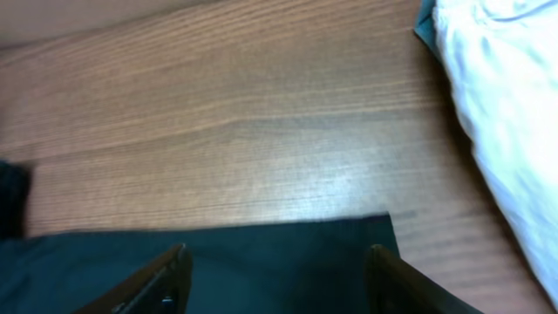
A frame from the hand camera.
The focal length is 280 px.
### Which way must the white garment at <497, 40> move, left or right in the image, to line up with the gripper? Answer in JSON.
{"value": "left"}

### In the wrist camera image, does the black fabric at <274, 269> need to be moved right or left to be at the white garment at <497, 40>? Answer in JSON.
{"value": "right"}

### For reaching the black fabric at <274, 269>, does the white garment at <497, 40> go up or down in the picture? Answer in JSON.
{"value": "down"}

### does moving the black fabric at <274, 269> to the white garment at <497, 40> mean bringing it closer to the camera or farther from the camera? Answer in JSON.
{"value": "closer"}

